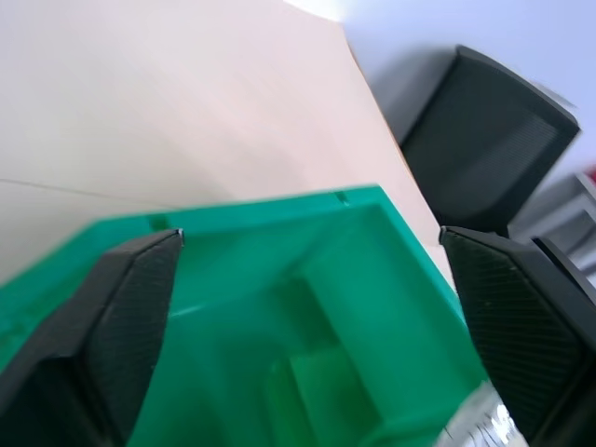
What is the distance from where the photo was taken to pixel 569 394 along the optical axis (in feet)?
0.193

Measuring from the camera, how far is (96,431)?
62 millimetres

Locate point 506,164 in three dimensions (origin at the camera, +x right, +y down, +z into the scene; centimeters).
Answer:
(49.6, -13.5, 84.6)

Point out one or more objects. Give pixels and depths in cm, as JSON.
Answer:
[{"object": "bin", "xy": [233, 219], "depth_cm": 15.1}]

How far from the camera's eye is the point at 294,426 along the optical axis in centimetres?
19.2

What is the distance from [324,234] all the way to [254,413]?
10.3 cm

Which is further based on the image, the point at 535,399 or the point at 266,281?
the point at 266,281

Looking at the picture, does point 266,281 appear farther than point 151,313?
Yes

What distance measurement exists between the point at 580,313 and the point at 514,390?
0.022 meters

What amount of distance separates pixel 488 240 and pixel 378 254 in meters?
0.134

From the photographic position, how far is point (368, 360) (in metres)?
0.224

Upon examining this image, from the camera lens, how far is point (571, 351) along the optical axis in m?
0.057

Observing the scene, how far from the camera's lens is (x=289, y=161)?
34.6 cm

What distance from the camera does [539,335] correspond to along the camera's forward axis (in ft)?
0.208

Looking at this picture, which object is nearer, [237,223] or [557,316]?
[557,316]

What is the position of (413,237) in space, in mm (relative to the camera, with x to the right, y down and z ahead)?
(69, 9, 209)

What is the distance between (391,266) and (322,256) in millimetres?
48

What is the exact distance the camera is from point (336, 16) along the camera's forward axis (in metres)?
0.613
